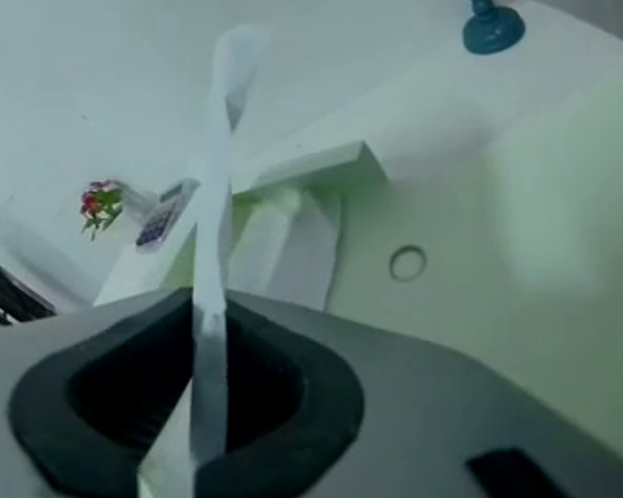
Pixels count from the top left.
Please tell me the depth of the surface at 196,79 as seen from the camera. ~34.7 centimetres
How far off is the surface at 146,140 from whoever took this picture? ~43.4 centimetres
Estimate how far the surface at 196,79 lies from the surface at 407,167 in the physical scene. ~30.9 centimetres
Assess if the surface at 290,198 is at a larger distance from the camera than the surface at 403,223. Yes or no? Yes
Determine whether the surface at 357,58 is positioned at a distance of less than 70 centimetres from the camera. Yes or no? Yes
